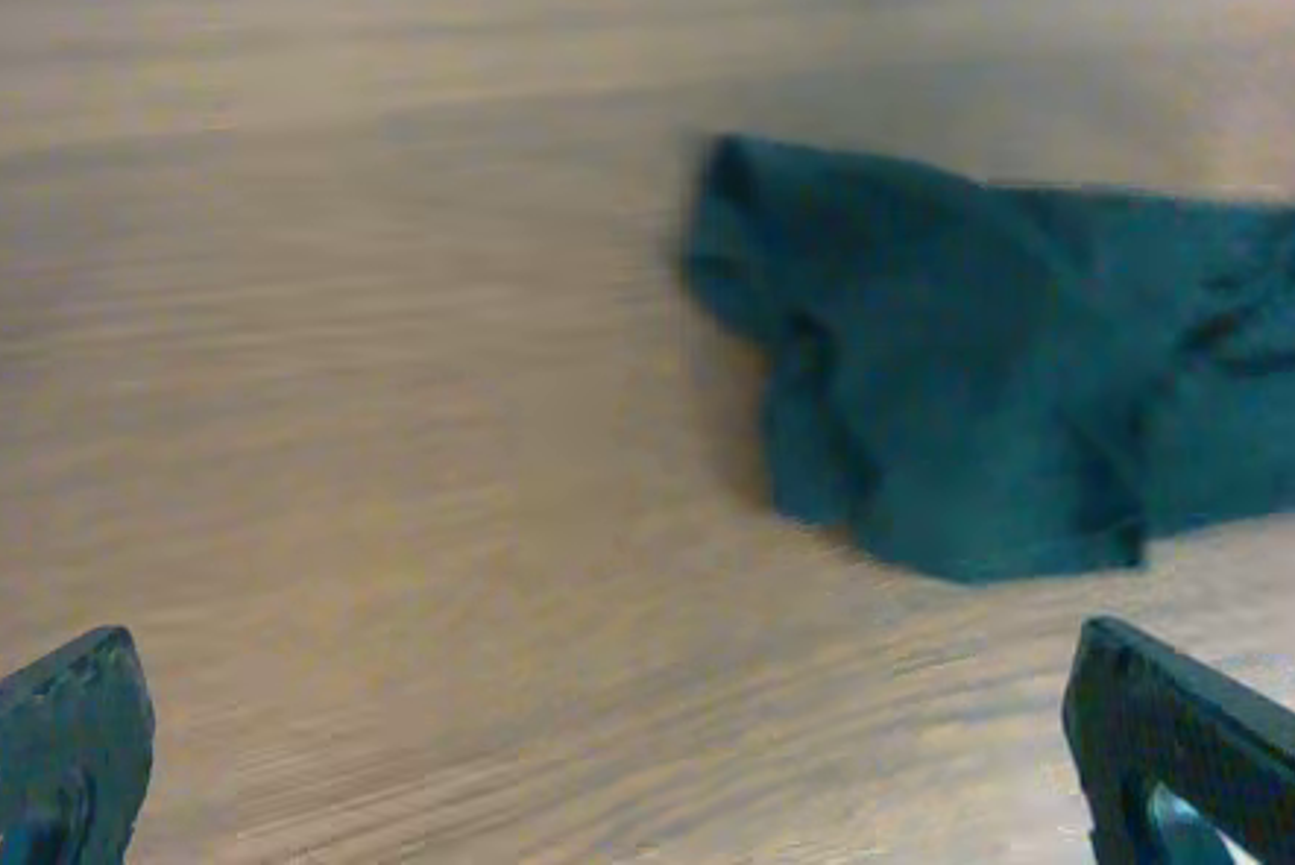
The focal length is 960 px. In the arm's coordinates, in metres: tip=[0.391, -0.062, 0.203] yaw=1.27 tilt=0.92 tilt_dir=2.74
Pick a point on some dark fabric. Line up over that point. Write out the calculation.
Dark fabric: pixel (1097, 367)
Going straight down, the gripper lands at: (511, 762)
Offset right in the picture: about 0.221 m
Offset up in the picture: about 0.144 m
Picture right, in the arm's axes = (cos(yaw), sin(yaw)) = (cos(1.27), sin(1.27)) = (0.296, 0.955)
Picture up, in the arm's axes = (-sin(yaw), cos(yaw)) = (-0.955, 0.296)
Move = offset right * picture right + offset up * picture up = 0.221 * (0.296, 0.955) + 0.144 * (-0.955, 0.296) = (-0.072, 0.254) m
Target = tip + move = (0.391, -0.062) + (-0.072, 0.254) = (0.319, 0.192) m
Length of the move = sqrt((-0.072)^2 + 0.254^2) = 0.264 m
Lined up before moving (within 0.02 m)? 0.264 >= 0.02, so no
